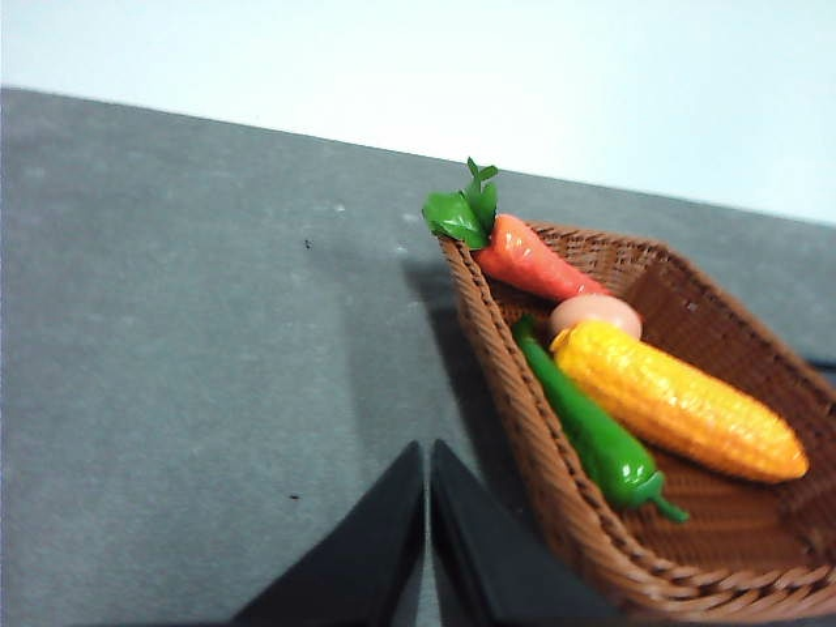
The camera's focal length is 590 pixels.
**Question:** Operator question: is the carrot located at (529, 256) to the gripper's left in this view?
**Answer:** No.

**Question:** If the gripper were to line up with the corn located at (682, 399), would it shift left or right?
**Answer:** right

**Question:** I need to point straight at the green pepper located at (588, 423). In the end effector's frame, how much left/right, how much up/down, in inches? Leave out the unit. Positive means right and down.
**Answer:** (3.0, 3.0)

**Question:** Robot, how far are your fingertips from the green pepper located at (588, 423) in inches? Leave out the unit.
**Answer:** 7.0

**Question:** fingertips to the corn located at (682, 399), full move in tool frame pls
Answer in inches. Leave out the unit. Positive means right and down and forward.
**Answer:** (5.1, 3.0, 6.5)

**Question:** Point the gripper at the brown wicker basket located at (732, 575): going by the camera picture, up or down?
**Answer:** down

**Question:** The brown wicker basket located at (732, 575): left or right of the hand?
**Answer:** right

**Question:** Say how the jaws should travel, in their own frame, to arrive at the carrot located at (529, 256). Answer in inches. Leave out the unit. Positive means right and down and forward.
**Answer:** (2.6, 1.1, 10.5)

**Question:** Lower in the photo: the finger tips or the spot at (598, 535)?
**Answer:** The spot at (598, 535).

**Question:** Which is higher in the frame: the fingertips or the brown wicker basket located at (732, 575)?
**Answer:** The fingertips.

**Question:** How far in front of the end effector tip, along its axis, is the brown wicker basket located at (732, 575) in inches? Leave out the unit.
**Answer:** 1.8

